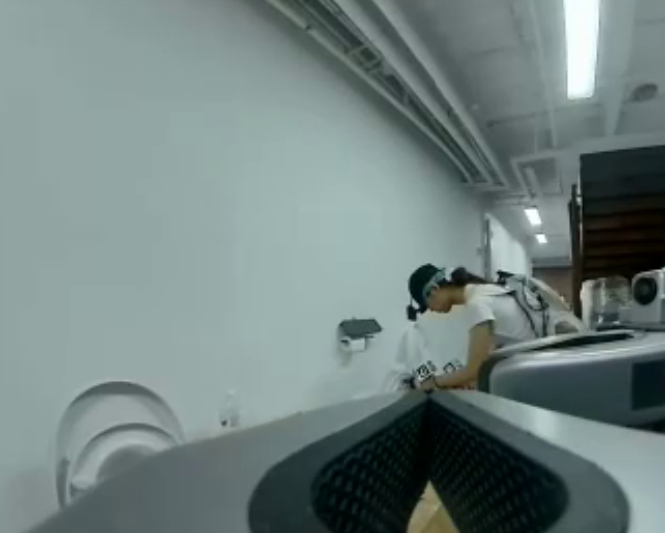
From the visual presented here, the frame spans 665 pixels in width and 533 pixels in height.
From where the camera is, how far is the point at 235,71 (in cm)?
119.6

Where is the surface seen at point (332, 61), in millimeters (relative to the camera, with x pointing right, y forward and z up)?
(-57, 1629, 1173)

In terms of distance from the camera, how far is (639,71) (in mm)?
1218

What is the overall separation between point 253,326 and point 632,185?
358.7 cm

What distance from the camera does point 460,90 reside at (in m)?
2.047

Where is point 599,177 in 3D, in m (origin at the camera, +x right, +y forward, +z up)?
(2.658, 2.325, 0.899)

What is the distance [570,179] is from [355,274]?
2896 millimetres

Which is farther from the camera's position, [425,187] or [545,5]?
[425,187]

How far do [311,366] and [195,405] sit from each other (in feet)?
1.771

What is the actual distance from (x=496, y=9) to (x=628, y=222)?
9.619 feet

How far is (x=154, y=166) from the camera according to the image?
3.259 ft

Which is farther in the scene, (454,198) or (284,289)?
(454,198)

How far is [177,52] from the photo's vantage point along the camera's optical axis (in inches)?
39.81

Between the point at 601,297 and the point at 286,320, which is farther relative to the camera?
the point at 601,297

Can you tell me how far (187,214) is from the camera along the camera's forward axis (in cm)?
108.4

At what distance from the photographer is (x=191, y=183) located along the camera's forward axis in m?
1.092

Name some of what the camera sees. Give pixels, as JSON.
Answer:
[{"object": "raised seat", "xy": [112, 430]}]

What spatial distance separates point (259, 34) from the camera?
126.8cm
